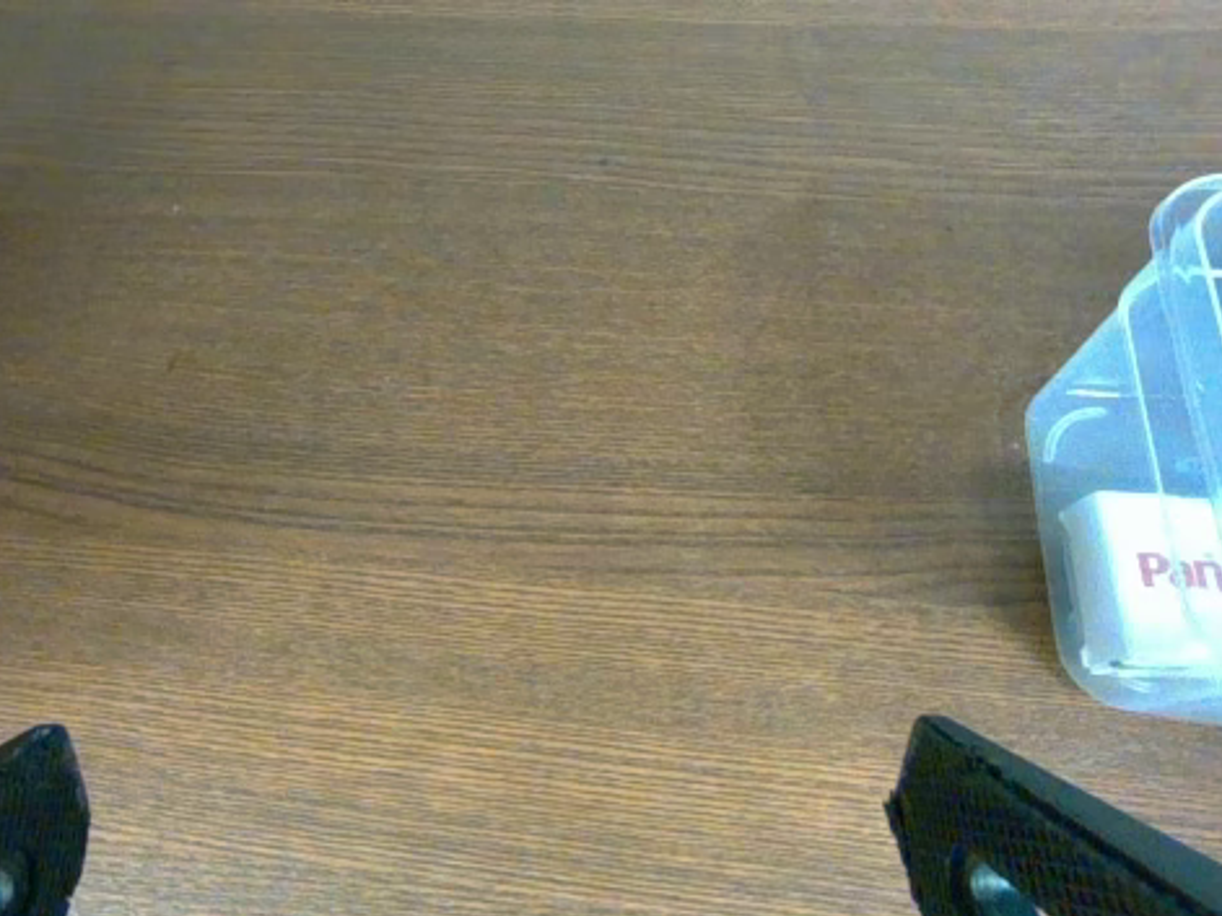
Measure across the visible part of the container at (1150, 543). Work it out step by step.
Actual size ≈ 15.8 cm
Edge pixels: (1176, 193), (1176, 714)
Apparent size = 714 - 193 = 521 px
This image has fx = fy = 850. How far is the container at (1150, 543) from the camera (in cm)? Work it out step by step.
Depth = focal length · actual size / apparent size = 850 · 15.8 / 521 = 25.8 cm
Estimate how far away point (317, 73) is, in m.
0.414
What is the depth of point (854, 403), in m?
0.317
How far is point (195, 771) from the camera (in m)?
0.277
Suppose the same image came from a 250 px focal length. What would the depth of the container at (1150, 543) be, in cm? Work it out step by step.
Depth = focal length · actual size / apparent size = 250 · 15.8 / 521 = 7.6 cm
